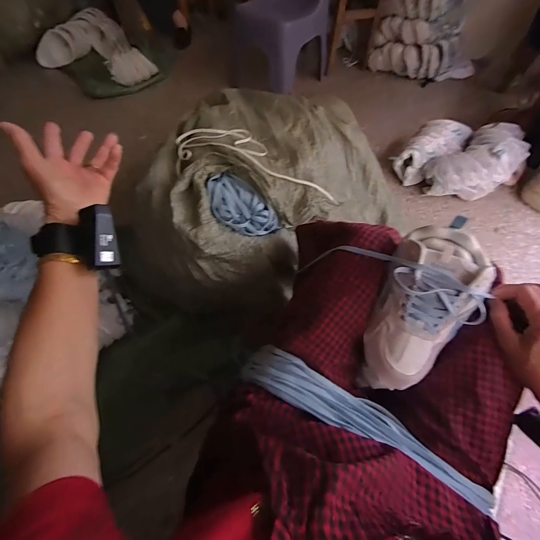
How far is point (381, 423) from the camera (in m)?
0.36
